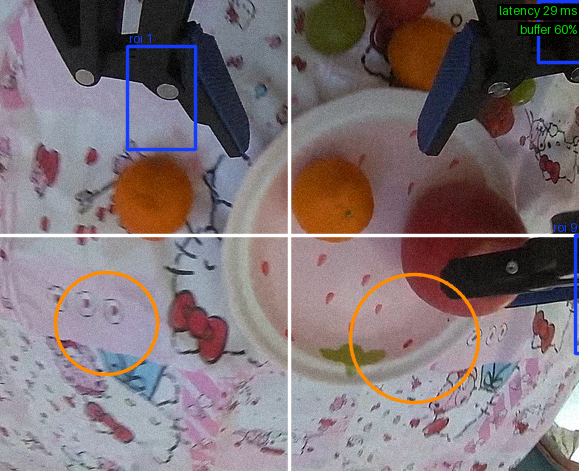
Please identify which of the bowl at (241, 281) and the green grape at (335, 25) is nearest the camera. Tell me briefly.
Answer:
It looks like the green grape is nearer.
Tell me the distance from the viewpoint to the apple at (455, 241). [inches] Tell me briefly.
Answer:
Roughly 5.6 in.
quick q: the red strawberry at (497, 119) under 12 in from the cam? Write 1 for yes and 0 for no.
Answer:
1
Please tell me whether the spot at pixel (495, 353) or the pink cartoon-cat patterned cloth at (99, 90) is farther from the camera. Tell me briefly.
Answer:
The spot at pixel (495, 353), by depth.
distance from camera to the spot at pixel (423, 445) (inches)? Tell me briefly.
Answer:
10.5 in.
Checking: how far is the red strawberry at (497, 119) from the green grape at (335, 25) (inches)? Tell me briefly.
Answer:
Best guess: 4.4 in.
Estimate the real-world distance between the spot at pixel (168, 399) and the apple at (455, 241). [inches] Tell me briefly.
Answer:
My estimate is 8.6 in.
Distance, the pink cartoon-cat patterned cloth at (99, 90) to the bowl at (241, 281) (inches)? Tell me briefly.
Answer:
About 5.3 in, straight-line.
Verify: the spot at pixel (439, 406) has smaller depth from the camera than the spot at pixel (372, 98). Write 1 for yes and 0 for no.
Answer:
0
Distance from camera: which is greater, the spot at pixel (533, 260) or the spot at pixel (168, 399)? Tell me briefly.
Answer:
The spot at pixel (168, 399) is the more distant one.
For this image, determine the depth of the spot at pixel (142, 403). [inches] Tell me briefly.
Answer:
7.5 in.
